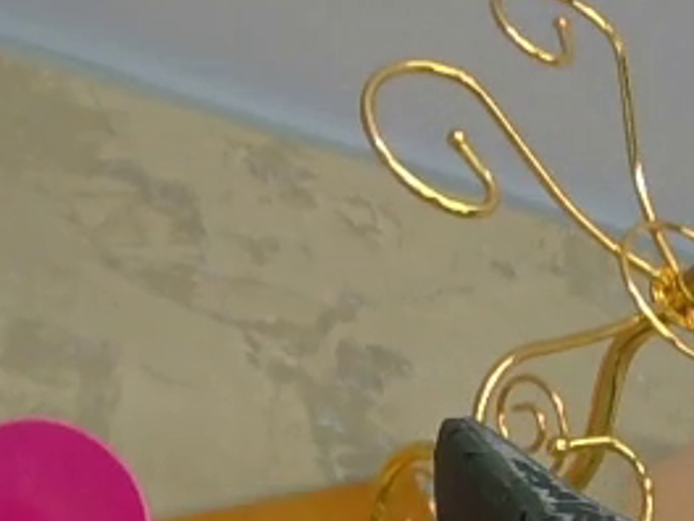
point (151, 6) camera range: 28.5 inches.
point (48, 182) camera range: 25.7 inches.
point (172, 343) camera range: 24.7 inches.
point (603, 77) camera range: 32.1 inches.
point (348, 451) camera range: 25.4 inches.
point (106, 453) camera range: 14.9 inches.
